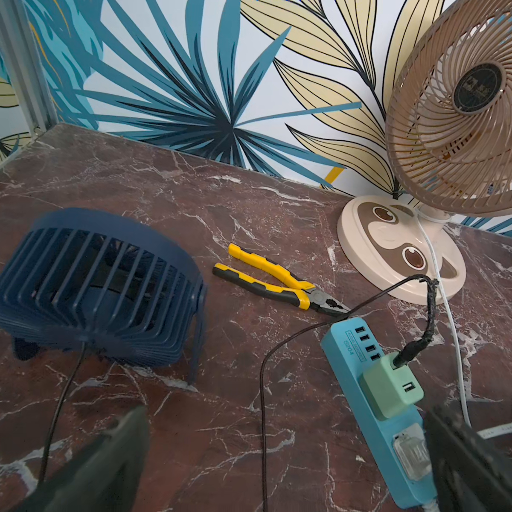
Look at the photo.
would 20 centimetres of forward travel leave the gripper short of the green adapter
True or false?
false
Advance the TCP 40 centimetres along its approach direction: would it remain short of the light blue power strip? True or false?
false
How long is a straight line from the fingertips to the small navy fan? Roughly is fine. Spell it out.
fifteen centimetres
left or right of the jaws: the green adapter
right
